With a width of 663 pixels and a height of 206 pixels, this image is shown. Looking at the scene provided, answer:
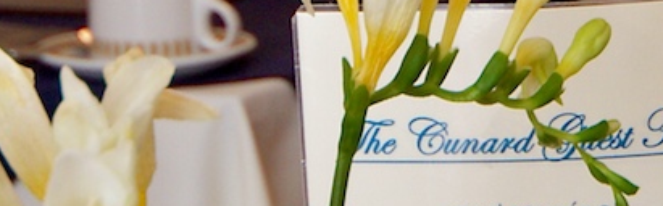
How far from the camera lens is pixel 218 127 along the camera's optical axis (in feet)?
3.05

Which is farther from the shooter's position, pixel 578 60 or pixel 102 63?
pixel 102 63

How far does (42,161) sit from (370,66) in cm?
9

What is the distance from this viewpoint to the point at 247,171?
922 mm

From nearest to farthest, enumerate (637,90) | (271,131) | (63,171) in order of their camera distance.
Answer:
(63,171), (637,90), (271,131)

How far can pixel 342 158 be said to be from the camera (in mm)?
381

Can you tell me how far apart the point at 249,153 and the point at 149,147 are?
1.87 ft

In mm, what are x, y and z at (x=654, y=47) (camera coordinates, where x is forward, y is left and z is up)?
(502, -107, 18)

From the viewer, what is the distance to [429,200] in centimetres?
52

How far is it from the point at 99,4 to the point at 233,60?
11cm

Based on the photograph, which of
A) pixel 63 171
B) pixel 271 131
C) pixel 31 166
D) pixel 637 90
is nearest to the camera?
pixel 63 171

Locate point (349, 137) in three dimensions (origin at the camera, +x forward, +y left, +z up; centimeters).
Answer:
(38, 0, -1)

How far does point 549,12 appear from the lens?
499mm

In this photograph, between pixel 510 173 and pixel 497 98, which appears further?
pixel 510 173

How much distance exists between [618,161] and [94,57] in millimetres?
622

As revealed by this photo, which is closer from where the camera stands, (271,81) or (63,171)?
(63,171)

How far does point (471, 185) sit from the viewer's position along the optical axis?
0.51 m

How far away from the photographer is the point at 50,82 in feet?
3.39

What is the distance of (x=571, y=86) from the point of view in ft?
1.67

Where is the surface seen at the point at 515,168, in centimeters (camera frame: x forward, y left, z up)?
(51, -6, -2)

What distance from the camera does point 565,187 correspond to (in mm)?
512

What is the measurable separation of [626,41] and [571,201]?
0.19ft

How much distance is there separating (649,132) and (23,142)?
0.23 m
